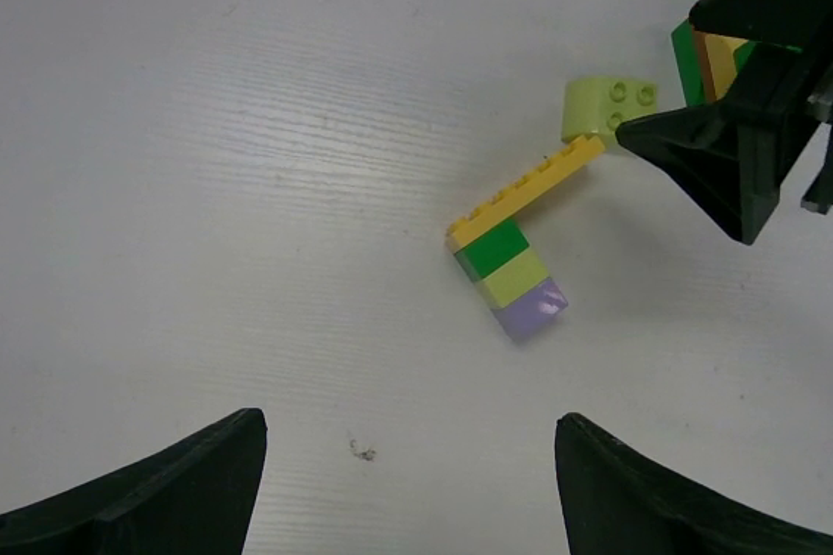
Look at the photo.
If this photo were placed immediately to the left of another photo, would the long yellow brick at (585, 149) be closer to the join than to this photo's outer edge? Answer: yes
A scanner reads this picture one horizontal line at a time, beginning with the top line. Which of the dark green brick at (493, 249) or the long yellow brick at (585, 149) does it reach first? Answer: the long yellow brick
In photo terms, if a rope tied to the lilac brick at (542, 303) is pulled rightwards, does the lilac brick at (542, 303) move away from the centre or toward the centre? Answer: away from the centre
